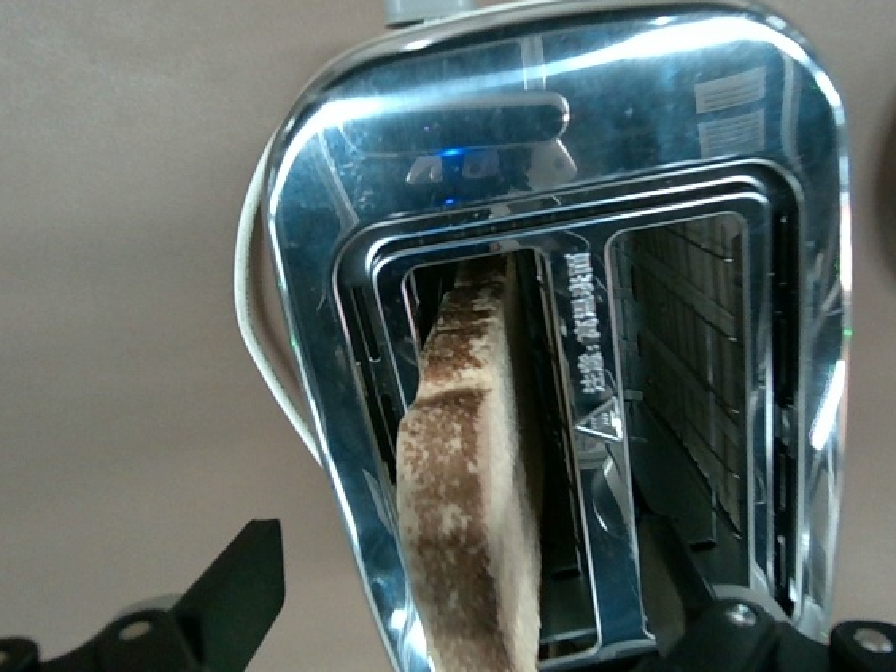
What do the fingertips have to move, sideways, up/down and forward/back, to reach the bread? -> 0.1 inches right, 1.2 inches up, 1.1 inches back
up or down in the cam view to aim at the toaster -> up
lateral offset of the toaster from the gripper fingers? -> 1.7 inches right
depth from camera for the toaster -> 5.8 inches
